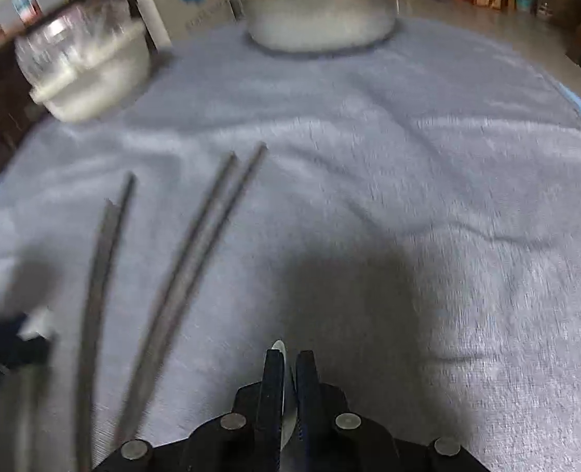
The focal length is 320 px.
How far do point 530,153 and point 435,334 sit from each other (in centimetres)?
16.6

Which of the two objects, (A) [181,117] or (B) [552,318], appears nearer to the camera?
(B) [552,318]

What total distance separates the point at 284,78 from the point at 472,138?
0.180 metres

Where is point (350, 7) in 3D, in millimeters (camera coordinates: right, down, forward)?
(59, -230, 255)

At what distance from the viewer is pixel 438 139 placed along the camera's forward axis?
199mm

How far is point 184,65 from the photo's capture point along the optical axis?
37.4cm

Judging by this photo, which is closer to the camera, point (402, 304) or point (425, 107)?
point (402, 304)

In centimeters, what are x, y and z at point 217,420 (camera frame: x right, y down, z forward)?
(-2.0, 4.9, 7.4)

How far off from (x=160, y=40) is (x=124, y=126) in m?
1.468

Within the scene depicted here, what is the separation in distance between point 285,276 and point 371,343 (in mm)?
54

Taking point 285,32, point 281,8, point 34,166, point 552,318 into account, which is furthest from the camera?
point 34,166

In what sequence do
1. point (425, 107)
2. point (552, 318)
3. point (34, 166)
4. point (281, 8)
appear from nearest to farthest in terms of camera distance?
point (552, 318) < point (425, 107) < point (281, 8) < point (34, 166)

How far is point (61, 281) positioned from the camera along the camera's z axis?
190 millimetres

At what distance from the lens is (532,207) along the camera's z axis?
6.14 inches

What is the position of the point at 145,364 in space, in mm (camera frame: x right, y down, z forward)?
(-75, 64, 142)

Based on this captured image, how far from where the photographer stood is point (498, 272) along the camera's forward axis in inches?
5.41

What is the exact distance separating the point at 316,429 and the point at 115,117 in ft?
1.268

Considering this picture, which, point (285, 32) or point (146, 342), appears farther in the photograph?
point (285, 32)

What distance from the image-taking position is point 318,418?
0.076m

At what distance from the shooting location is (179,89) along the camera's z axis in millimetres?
324

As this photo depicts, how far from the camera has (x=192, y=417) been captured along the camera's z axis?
123 millimetres

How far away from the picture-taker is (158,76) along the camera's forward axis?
14.76 inches

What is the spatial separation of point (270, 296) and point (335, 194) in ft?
0.234
